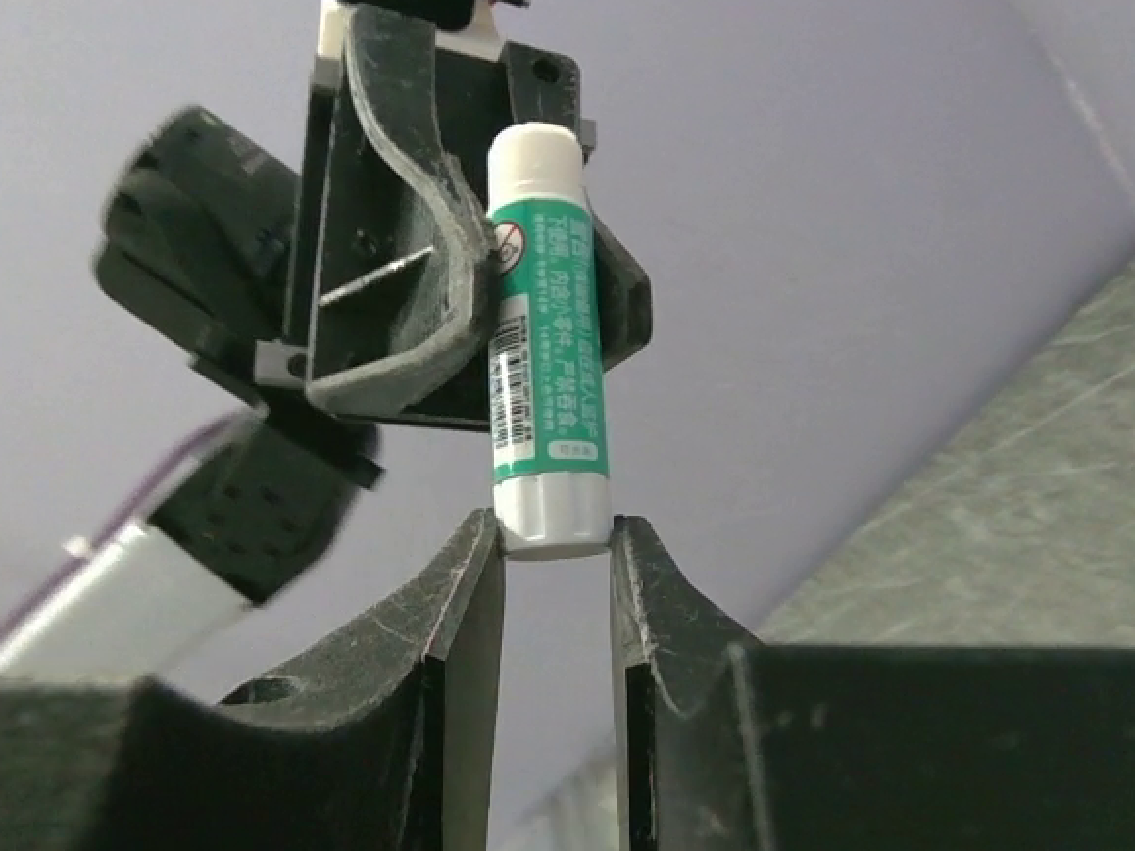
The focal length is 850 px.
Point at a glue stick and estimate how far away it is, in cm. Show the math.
Position in the image: (549, 332)
Edges: (533, 122), (555, 558)
Size in pixels = √((555 - 533)² + (558 - 122)²) = 437 px
Real size ≈ 7.7 cm
Depth = focal length · real size / size in pixels = 850 · 7.7 / 437 = 15.0 cm
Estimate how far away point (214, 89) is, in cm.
64.8
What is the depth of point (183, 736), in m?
0.040
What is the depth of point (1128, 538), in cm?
53.9
